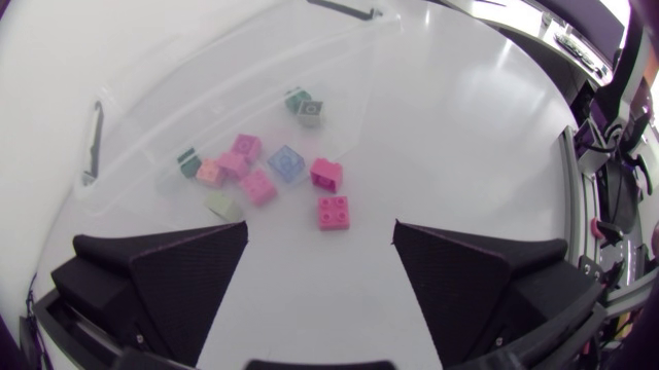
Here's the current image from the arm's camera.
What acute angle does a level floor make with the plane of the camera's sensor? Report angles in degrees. 28
